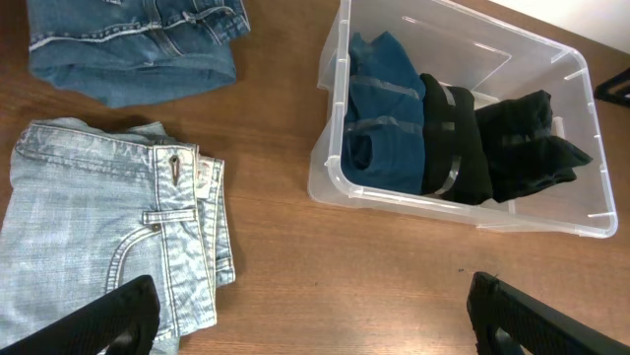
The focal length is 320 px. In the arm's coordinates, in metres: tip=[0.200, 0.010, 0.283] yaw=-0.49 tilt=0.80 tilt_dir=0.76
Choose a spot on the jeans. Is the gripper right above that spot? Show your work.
Jeans: pixel (134, 52)
Spot straight below the gripper: (236, 277)
Gap right in the image ≈ -0.124 m
Gap up in the image ≈ 0.222 m
Image right, in the arm's axes = (cos(yaw), sin(yaw)) = (cos(-0.49), sin(-0.49)) = (0.882, -0.471)
Image up, in the arm's axes = (-sin(yaw), cos(yaw)) = (0.471, 0.882)
Move = gap right × image right + gap up × image up = -0.124 × (0.882, -0.471) + 0.222 × (0.471, 0.882) = (-0.005, 0.254) m
Target = tip + move = (0.200, 0.010) + (-0.005, 0.254) = (0.195, 0.264) m
Length of the move = √((-0.005)² + 0.254²) = 0.254 m
Lined up (within 0.02 m)? 0.254 ≥ 0.02, so no
